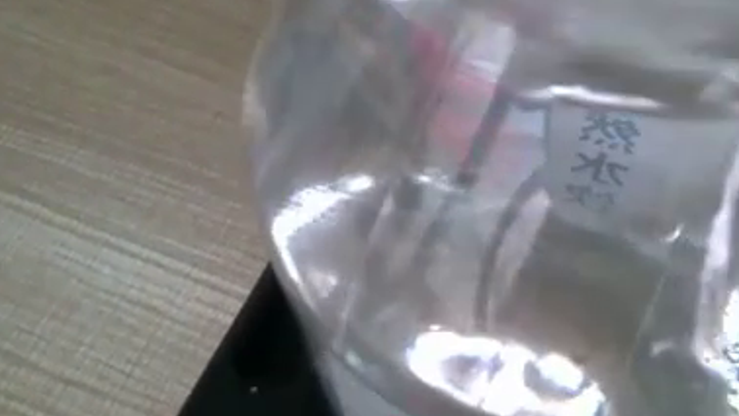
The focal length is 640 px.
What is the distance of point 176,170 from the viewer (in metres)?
0.222

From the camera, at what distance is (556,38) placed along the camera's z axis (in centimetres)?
22.7

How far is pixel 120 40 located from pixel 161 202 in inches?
2.74

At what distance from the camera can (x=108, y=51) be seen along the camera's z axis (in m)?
0.243

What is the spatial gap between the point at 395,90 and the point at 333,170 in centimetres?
3.9

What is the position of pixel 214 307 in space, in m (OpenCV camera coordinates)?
(-0.047, 0.030, 0.201)

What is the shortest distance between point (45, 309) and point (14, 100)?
0.260 feet

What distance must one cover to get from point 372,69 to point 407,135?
0.104 feet

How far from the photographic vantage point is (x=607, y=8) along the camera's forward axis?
0.233m

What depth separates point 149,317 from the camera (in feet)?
0.652

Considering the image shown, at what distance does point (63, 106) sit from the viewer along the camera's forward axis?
9.17 inches

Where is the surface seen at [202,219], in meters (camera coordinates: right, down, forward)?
(-0.053, 0.004, 0.214)

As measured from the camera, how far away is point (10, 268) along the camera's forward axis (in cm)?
20.7

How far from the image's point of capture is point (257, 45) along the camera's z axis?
24.5 centimetres

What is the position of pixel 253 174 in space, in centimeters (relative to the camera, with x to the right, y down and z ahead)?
(-3.8, -1.1, 21.5)

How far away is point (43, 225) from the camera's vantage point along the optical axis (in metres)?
0.213

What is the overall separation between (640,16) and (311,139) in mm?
133

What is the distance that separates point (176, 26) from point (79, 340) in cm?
11.9
